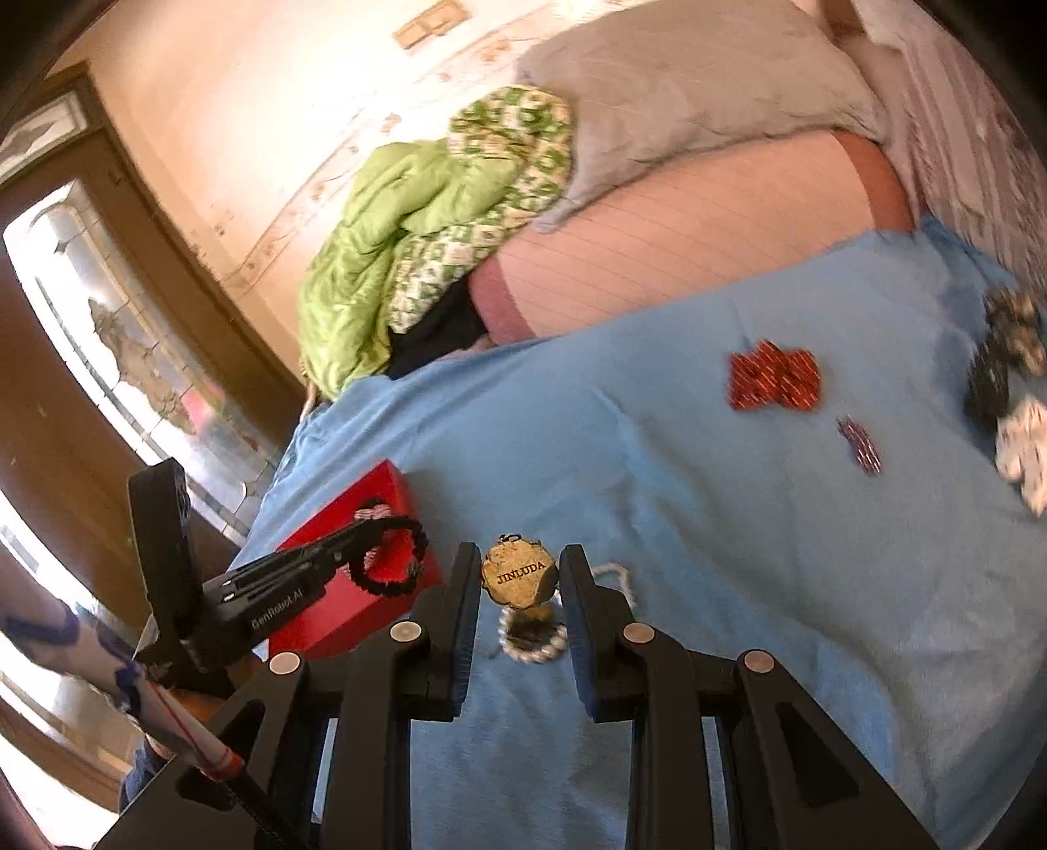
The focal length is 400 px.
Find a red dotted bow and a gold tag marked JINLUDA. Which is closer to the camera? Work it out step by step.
Red dotted bow: pixel (765, 376), depth ≈ 29.1 cm
Gold tag marked JINLUDA: pixel (521, 573), depth ≈ 11.5 cm
Depths: 11.5 < 29.1
Closer to the camera: gold tag marked JINLUDA
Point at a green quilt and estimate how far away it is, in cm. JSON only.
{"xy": [430, 208], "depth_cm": 63.0}
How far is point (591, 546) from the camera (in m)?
0.316
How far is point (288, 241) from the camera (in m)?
0.963
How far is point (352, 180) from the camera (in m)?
0.800
